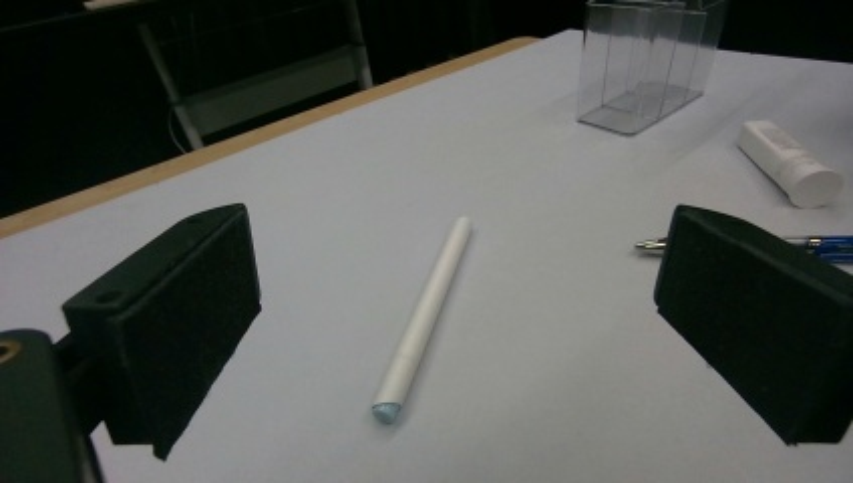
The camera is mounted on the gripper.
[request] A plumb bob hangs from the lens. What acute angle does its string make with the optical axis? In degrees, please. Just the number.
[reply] 52
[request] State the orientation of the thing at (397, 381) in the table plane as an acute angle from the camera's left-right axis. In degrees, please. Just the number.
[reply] 72
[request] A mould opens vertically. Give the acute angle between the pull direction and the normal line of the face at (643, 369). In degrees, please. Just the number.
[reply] 0
